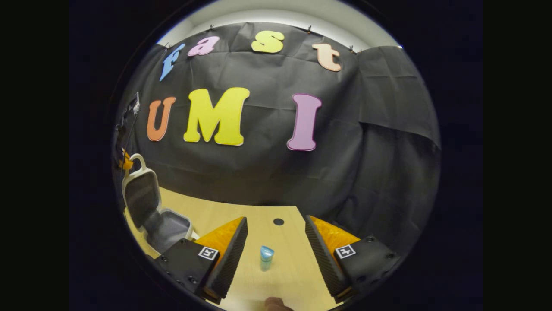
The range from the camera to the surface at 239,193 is 30.0 inches.
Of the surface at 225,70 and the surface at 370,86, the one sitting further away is the surface at 370,86.
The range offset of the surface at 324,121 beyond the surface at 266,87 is 3.9 inches.
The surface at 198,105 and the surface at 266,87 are 14.2 inches apart.
